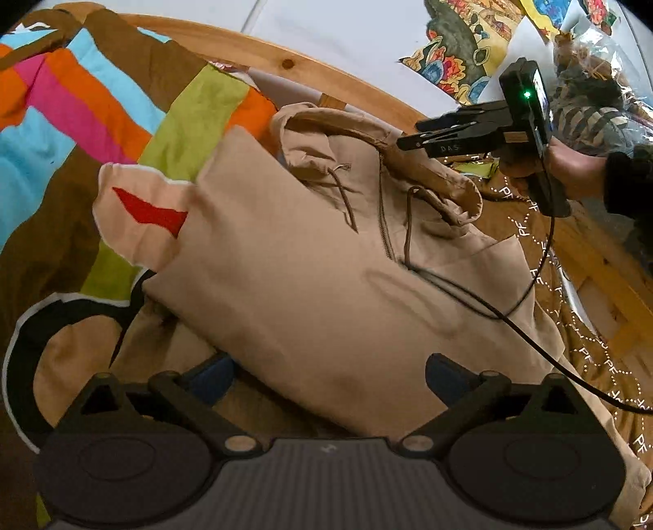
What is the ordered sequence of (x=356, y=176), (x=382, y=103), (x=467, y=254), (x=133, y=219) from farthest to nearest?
(x=382, y=103) → (x=467, y=254) → (x=356, y=176) → (x=133, y=219)

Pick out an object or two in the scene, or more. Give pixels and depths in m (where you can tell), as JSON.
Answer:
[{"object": "tan hoodie", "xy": [327, 265]}, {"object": "striped patchwork bedspread", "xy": [82, 122]}, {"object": "black cable", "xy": [531, 338]}, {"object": "brown patterned cloth", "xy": [571, 326], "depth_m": 0.410}]

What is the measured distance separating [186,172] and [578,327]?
0.67m

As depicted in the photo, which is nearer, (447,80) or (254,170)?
(254,170)

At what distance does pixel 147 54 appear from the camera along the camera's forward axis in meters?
0.22

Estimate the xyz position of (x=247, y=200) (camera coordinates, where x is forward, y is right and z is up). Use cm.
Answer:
(24.9, -7.4, 7.1)

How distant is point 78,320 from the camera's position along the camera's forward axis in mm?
126

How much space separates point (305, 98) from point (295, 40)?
137 millimetres

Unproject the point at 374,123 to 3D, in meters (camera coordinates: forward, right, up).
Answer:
(0.356, 0.055, 0.209)

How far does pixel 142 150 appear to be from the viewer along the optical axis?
0.737ft

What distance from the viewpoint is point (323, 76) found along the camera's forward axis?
1.458 feet

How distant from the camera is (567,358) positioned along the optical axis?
1.143 ft

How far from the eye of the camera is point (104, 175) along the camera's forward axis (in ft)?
0.59

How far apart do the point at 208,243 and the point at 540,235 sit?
60.2 centimetres

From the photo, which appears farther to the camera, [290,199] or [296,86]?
[296,86]

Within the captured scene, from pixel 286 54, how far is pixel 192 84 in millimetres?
208

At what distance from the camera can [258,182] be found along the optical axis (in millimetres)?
264

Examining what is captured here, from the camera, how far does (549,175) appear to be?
25.6 cm
